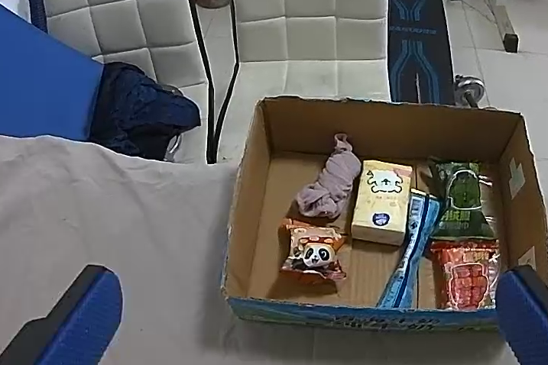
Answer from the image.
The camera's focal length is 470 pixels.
1. Which edge should a side-to-side scan start from, left or right, if the yellow tissue pack is meant to come ahead of the red packet at pixel (468, 275)?
(A) right
(B) left
B
2. Suppose a robot labels objects in order along a horizontal pass, and the yellow tissue pack gets a later label than the red packet at pixel (468, 275). Did it start at the right or left?
(A) right
(B) left
A
